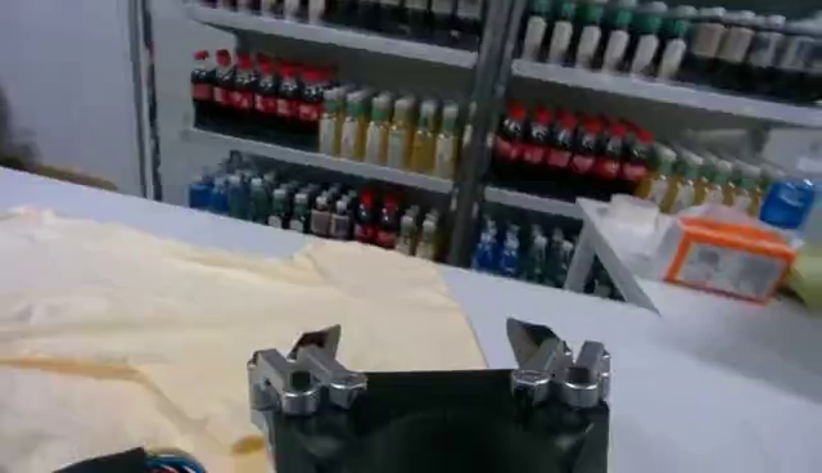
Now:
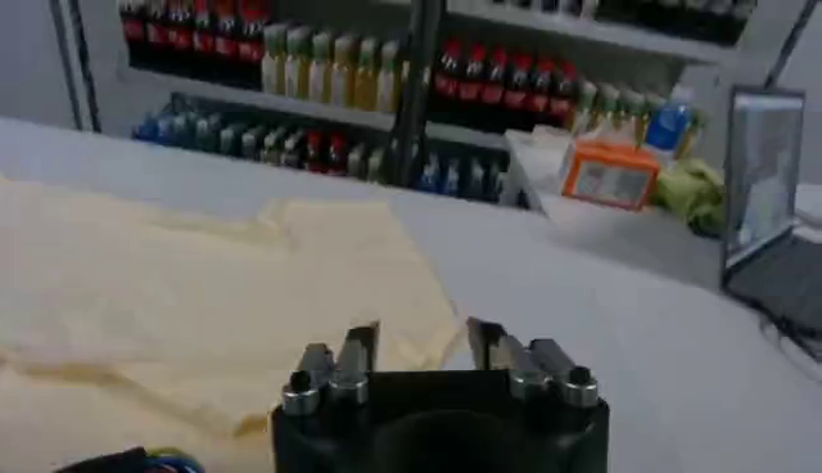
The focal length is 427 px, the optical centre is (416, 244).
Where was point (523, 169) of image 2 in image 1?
[607, 244]
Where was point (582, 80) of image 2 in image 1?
[659, 145]
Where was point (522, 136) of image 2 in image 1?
[597, 206]
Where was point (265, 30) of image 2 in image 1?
[325, 93]
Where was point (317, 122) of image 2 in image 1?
[372, 184]
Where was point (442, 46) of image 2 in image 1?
[505, 109]
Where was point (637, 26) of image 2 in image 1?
[722, 89]
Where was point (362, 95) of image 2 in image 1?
[420, 157]
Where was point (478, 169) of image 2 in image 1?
[541, 236]
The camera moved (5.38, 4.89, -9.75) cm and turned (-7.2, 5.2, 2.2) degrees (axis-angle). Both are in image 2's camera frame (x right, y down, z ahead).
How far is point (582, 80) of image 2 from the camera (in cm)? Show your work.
Same point in image 1: (659, 145)
Lens distortion: small
Corrected for the turn = (659, 145) rotated by (7.2, -5.2, -2.2) degrees = (613, 84)
Parallax in x = 613 - 582 = 31 px
Pixels from centre = 613 - 416 = 197 px
Depth = (focal length * move right - pixels from centre * move ahead) / parallax = (427 * 5.38 - 197 * (-9.75)) / 31 = (2297.26 - (-1920.75)) / 31 = 4218.01 / 31 = 136.1 cm
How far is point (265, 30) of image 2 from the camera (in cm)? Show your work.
Same point in image 1: (325, 93)
Lens distortion: small
Corrected for the turn = (325, 93) rotated by (7.2, -5.2, -2.2) degrees = (270, 29)
Parallax in x = 270 - 265 = 5 px, too small to triangulate
Estimated depth ≈ 128.0 cm
